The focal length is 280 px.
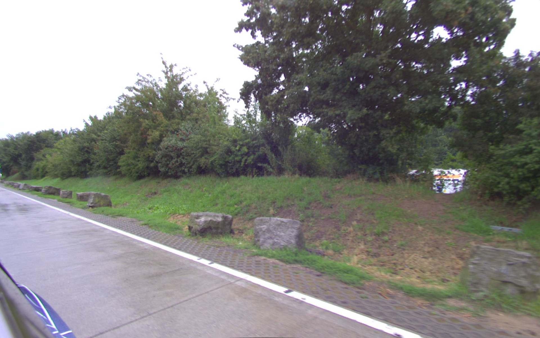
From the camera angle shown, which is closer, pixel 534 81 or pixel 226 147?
pixel 534 81

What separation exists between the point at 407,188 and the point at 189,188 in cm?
937

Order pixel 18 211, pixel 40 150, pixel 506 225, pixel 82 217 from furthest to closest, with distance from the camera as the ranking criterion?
pixel 40 150 > pixel 18 211 > pixel 82 217 > pixel 506 225

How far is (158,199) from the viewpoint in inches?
525

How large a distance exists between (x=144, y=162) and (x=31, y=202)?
5769 millimetres

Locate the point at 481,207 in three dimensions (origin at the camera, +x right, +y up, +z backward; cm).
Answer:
(500, -89, -651)

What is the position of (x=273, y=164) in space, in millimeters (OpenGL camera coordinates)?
(326, 147, -11758)

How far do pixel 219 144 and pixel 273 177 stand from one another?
11.2 feet

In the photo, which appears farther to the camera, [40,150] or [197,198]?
[40,150]

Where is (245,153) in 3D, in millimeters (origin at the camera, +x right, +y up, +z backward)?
(-939, 647, -12994)

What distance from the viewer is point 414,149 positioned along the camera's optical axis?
28.8ft

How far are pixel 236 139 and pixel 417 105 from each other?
8083 mm

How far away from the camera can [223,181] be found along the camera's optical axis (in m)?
12.4

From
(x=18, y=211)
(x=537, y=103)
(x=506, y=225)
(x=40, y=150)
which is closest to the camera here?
(x=506, y=225)

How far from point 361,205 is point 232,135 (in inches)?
288

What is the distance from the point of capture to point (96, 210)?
38.6 feet

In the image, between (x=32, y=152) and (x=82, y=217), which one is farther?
(x=32, y=152)

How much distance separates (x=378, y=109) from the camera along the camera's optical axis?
25.4ft

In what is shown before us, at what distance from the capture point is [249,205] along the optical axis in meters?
9.53

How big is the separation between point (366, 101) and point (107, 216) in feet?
30.2

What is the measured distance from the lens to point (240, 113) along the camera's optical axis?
15316mm

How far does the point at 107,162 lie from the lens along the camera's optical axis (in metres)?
20.8

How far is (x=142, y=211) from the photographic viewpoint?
1152 cm
